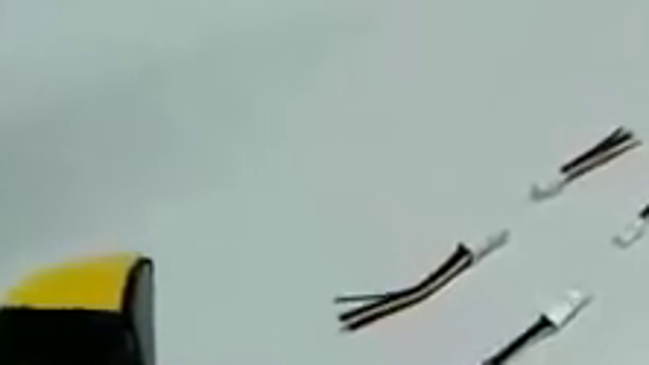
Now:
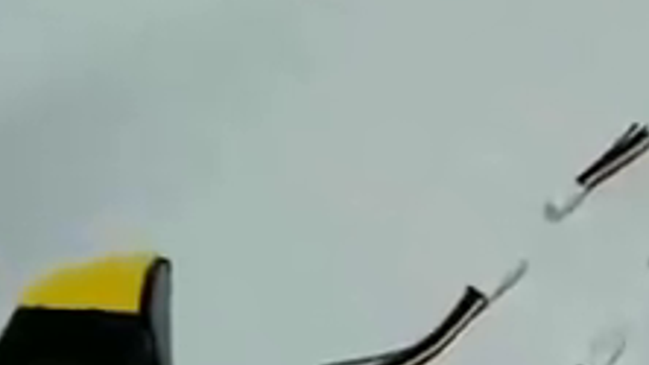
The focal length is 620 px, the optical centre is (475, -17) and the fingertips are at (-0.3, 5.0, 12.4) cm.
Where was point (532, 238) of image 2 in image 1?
[516, 213]
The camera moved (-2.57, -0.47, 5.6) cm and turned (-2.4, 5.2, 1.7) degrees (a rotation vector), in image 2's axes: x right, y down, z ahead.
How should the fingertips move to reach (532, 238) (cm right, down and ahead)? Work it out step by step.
Same point in image 1: (516, 213)
Lens distortion: noticeable, but triangulation still works here
Corrected for the turn = (516, 213) rotated by (2.4, -5.2, -1.7) degrees = (466, 183)
Shift in x = 466 − 532 = -66 px
Pixels from centre = 466 − 475 = -9 px
Depth = (focal length × move right − pixels from centre × move ahead) ÷ shift = (620 × (-2.57) − (-9) × 5.6) ÷ (-66) = (-1593.4 − (-50.4)) ÷ (-66) = -1543 ÷ (-66) = 23.4 cm
Right of the camera ≈ 2.3 cm
Down from the camera ≈ 10.2 cm
Offset = (right, down, depth) − fingertips = (2.3, 10.2, 23.4) − (-0.3, 5.0, 12.4) = (2.6, 5.2, 11.0) cm
Between the fingers? no
